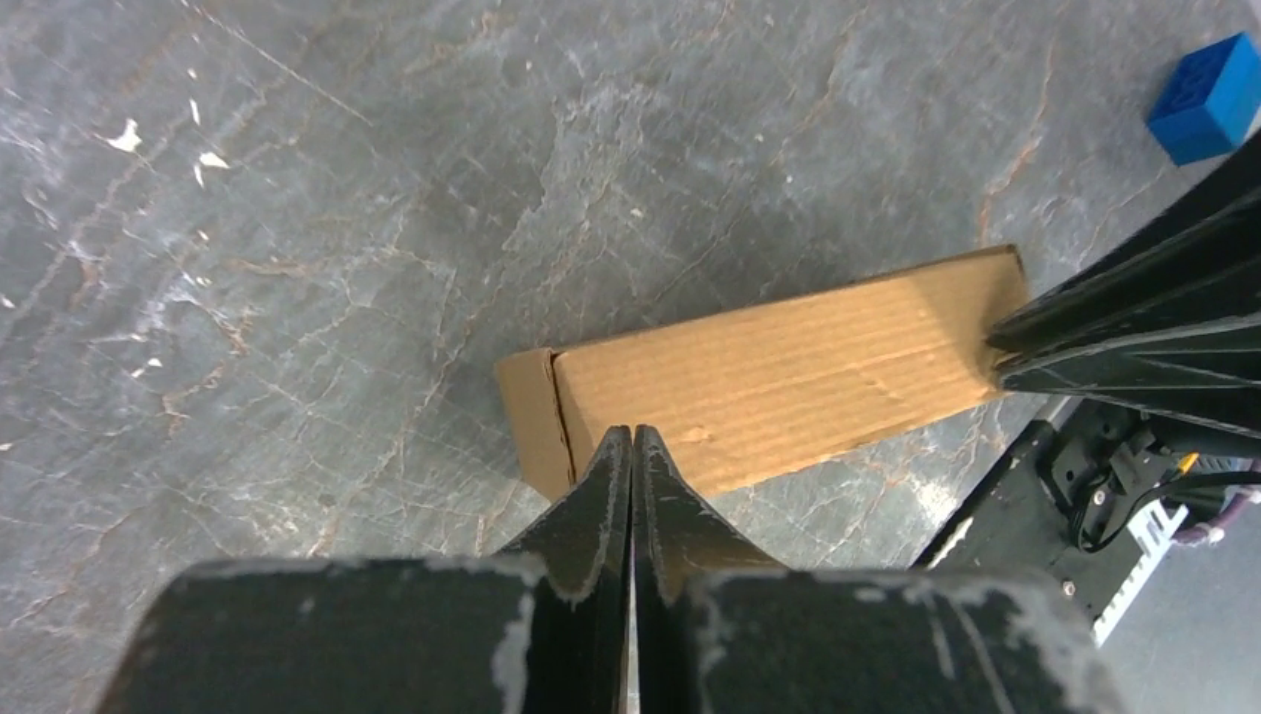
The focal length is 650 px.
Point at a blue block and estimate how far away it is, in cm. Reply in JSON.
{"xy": [1211, 97], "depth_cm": 37.4}
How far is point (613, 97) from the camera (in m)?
0.275
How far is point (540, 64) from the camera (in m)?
0.264
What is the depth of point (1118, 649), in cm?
38.0
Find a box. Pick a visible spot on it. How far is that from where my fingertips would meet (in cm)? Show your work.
Where the fingertips would meet: pixel (632, 439), depth: about 14.9 cm
Box: pixel (781, 383), depth: about 18.9 cm
Forward = object depth - fingertip depth = 18.9 - 14.9 = 4.0 cm
Right of the fingertips: about 4.3 cm
Down from the fingertips: about -1.2 cm
Straight-line distance = sqrt(forward^2 + right^2 + down^2) = sqrt(4.0^2 + 4.3^2 + (-1.2)^2) = 6.0 cm
